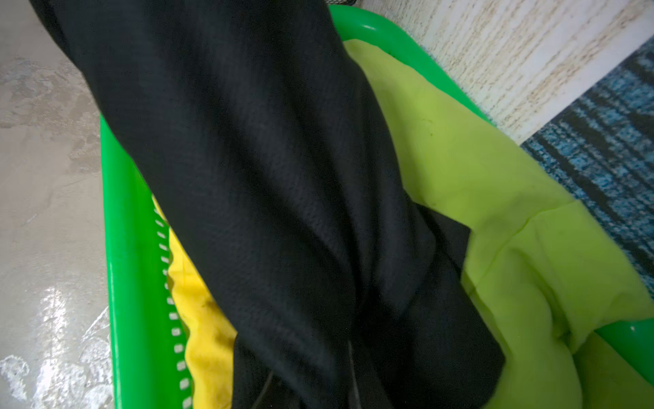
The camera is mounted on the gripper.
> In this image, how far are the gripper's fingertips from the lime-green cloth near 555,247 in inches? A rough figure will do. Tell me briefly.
6 inches, roughly.
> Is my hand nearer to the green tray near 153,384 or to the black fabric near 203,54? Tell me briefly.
Closer one's the green tray.
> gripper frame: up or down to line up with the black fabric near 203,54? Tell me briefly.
It's up.
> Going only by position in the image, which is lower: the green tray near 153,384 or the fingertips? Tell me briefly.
The green tray near 153,384 is lower in the image.
